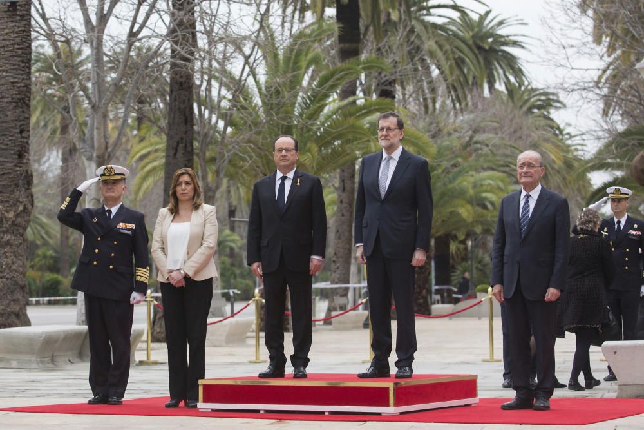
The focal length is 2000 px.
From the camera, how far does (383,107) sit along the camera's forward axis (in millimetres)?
50250

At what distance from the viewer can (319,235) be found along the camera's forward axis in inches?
664

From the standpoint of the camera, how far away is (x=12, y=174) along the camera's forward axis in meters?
29.3

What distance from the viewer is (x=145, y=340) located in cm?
4372

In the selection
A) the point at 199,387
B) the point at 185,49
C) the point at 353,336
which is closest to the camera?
the point at 199,387

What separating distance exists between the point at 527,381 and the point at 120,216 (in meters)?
4.36

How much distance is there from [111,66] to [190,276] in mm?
23347

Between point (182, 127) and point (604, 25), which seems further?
point (604, 25)

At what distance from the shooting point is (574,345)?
38.1 metres

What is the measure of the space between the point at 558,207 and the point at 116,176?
14.1 ft

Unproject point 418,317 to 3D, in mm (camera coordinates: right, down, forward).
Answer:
(3419, 3636, 71125)

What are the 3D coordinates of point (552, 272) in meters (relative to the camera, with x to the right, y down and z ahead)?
(1.86, 0.46, 16.11)

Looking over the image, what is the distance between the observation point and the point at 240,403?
1658 centimetres

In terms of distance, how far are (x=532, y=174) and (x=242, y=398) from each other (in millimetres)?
3023

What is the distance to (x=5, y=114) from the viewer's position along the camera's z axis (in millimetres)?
29250

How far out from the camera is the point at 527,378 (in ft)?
53.8

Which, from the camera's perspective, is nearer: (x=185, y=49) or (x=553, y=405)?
(x=553, y=405)

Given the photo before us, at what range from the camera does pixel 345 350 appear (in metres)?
37.9

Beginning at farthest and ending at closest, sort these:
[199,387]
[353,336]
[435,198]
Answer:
[435,198], [353,336], [199,387]

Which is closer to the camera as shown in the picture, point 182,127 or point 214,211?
point 214,211

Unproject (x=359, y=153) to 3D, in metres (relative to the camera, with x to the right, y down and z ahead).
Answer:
(0.96, -1.60, 51.78)

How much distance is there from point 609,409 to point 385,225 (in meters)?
2.38

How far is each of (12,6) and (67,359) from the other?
5.21 meters
